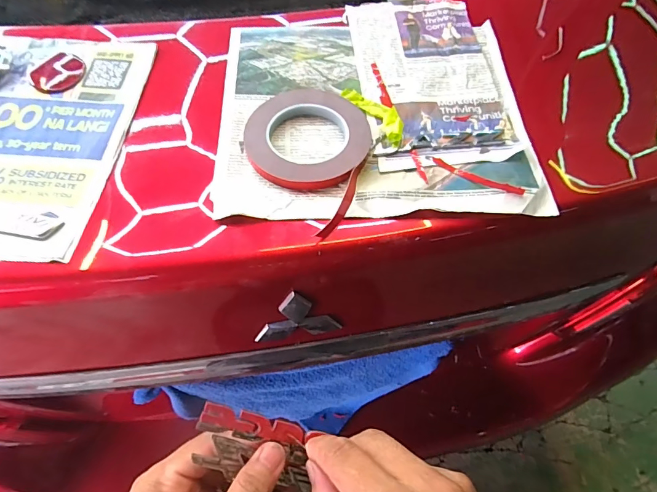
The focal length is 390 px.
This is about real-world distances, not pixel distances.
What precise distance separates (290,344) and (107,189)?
24.5 centimetres

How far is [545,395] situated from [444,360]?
0.200 m

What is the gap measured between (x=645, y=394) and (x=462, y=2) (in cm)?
155.9

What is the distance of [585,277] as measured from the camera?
50.1cm

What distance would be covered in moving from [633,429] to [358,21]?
5.196 feet

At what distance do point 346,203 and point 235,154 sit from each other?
0.418ft

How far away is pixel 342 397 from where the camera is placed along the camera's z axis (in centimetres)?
63.9

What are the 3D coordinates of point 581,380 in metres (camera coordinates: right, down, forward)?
(0.477, 0.253, 0.743)

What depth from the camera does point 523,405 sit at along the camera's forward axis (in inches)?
28.63

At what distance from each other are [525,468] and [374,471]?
4.307 ft

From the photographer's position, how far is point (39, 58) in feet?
1.498

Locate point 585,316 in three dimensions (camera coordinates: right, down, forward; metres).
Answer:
(0.417, 0.114, 0.640)

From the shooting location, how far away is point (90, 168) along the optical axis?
0.382 meters

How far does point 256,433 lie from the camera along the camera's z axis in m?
0.252

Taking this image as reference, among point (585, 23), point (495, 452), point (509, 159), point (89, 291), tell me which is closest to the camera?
point (89, 291)

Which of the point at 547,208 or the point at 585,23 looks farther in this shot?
the point at 585,23

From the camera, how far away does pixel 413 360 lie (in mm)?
591

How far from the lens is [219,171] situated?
0.379m

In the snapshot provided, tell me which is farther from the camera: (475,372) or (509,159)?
(475,372)

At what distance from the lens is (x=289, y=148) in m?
0.397

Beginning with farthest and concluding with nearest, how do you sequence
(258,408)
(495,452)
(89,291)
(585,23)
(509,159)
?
(495,452) → (258,408) → (585,23) → (509,159) → (89,291)

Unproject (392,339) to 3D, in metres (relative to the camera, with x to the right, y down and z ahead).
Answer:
(0.077, 0.112, 0.473)

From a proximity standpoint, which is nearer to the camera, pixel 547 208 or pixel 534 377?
pixel 547 208
